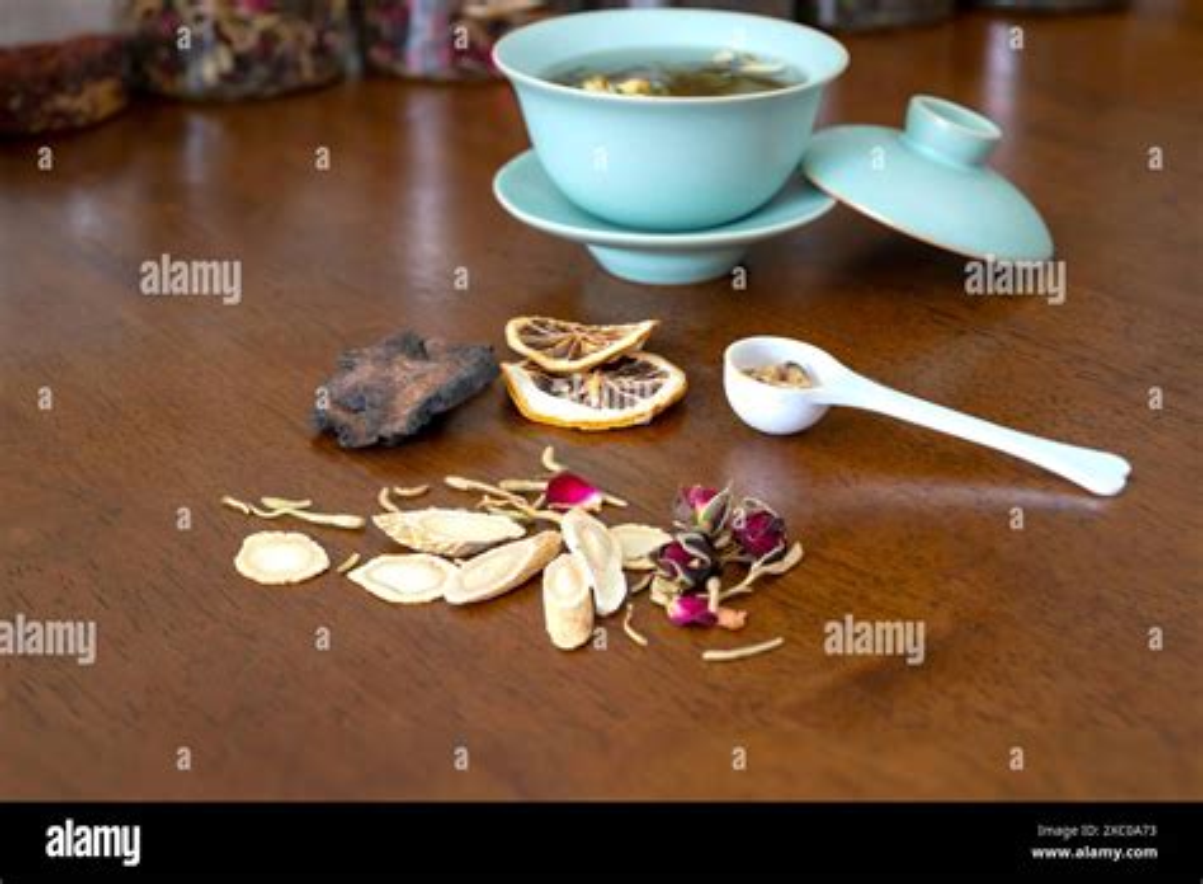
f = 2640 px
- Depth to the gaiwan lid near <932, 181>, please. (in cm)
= 74.1
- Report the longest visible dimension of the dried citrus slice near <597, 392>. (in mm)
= 45
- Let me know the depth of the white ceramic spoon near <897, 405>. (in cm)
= 66.1
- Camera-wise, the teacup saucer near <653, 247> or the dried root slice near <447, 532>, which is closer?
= dried root slice
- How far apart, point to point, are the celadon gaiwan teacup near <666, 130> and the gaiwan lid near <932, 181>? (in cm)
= 8.2
